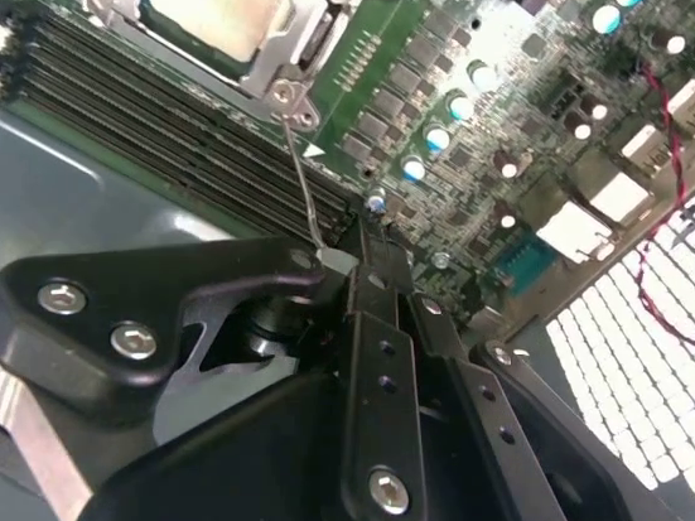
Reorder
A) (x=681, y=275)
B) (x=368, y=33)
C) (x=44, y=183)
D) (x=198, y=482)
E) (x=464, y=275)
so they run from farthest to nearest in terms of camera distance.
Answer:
(x=464, y=275) → (x=44, y=183) → (x=368, y=33) → (x=681, y=275) → (x=198, y=482)

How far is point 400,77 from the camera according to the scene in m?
0.18

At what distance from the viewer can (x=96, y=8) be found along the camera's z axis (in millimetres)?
173

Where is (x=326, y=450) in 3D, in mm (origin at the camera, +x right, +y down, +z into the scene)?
(-3, 27, 70)

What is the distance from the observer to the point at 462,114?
18.2cm

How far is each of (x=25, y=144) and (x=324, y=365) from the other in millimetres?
168

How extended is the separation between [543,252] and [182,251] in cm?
16.1

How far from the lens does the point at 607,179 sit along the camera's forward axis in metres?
0.17

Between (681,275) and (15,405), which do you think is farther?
(681,275)

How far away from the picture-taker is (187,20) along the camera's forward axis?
16.9 centimetres

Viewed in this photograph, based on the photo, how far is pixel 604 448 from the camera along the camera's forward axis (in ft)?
0.32

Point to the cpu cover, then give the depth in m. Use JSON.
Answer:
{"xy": [307, 32], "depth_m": 0.172}

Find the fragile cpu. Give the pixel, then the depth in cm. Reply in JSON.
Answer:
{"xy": [221, 9], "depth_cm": 16.7}

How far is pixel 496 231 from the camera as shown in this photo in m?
0.21

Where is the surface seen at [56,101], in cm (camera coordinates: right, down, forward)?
(-11.3, -6.1, 19.1)

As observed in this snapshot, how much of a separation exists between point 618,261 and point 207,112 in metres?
0.16

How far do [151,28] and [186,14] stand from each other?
16mm

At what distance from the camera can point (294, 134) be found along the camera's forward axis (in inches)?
7.75

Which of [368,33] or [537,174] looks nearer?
[368,33]
